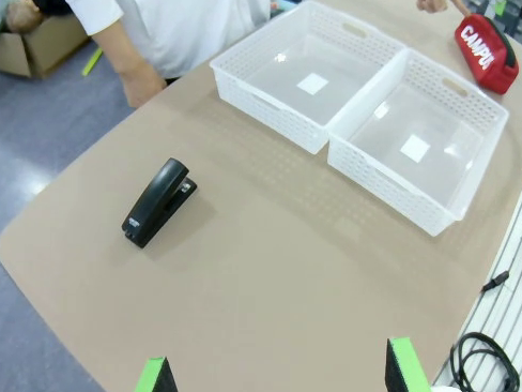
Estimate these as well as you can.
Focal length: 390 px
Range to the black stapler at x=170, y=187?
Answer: Looking through the camera, the black stapler at x=170, y=187 is about 48.7 centimeters away.
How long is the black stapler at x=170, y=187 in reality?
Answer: Lengthwise, the black stapler at x=170, y=187 comes in at around 11.7 centimeters.
